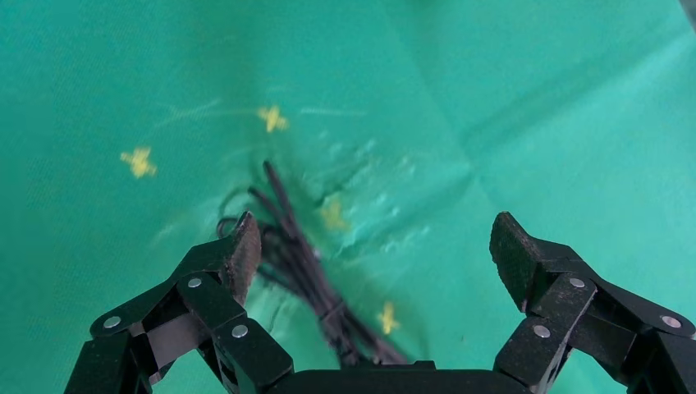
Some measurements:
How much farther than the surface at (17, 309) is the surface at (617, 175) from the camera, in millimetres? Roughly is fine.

~107 millimetres

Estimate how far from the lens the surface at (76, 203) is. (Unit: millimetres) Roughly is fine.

~151 millimetres

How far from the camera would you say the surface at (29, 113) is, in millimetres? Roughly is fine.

~150 millimetres

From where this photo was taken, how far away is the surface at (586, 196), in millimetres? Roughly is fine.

~237 millimetres

